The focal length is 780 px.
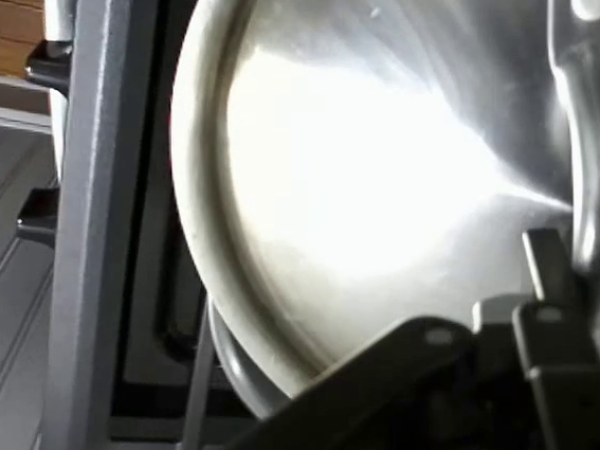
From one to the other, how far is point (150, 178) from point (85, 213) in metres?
0.04

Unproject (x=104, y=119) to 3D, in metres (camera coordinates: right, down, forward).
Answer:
(-0.090, -0.050, 0.388)

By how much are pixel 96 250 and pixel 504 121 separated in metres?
0.29

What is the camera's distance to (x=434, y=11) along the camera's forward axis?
0.552ft

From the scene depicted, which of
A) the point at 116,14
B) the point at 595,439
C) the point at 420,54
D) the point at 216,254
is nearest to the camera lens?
the point at 595,439

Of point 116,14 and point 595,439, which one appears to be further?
point 116,14

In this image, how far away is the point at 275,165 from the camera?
19.0 cm

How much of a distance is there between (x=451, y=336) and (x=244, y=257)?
87 mm

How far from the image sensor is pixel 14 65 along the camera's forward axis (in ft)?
4.53

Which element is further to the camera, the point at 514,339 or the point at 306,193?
the point at 306,193

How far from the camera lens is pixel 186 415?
48.3cm

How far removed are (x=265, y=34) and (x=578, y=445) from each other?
0.413 ft

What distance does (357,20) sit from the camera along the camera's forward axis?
0.17 meters

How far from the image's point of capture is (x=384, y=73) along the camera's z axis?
17.6 cm

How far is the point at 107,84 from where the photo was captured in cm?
38.1

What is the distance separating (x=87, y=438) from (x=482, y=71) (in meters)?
0.37

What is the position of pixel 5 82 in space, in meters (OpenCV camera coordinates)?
(-0.470, -0.236, 1.375)

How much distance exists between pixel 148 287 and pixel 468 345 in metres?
0.36

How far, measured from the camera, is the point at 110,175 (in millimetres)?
399

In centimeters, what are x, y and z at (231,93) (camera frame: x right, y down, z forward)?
(-1.6, -3.1, 18.9)

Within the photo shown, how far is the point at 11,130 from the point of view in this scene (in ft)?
4.01

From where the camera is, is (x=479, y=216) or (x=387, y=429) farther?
(x=479, y=216)

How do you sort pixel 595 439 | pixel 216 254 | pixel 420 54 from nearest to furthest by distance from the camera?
pixel 595 439 → pixel 420 54 → pixel 216 254
